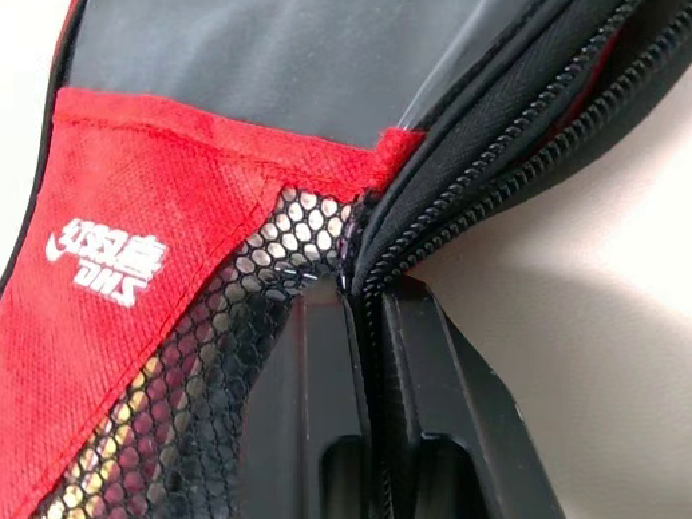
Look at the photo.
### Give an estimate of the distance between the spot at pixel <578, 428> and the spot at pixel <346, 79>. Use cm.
7.7 cm

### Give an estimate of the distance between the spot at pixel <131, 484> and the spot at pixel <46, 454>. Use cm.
2.3 cm

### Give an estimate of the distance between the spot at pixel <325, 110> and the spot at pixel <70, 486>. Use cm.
9.3 cm

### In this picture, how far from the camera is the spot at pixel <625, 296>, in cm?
8.9 cm

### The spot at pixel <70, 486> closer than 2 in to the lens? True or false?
false

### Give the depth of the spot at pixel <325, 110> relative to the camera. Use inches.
4.2 in

